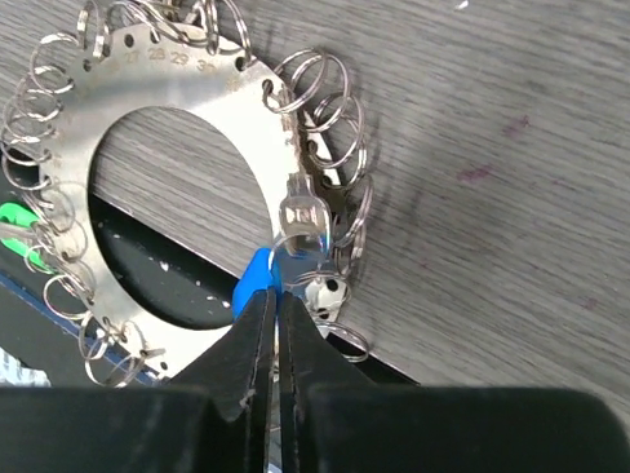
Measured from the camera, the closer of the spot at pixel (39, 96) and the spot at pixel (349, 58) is the spot at pixel (349, 58).
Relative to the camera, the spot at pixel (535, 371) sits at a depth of 0.147 m.
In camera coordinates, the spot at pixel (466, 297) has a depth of 0.149 m.
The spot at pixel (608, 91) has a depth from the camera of 0.121 m.
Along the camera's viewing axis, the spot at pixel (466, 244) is 0.145 m out.
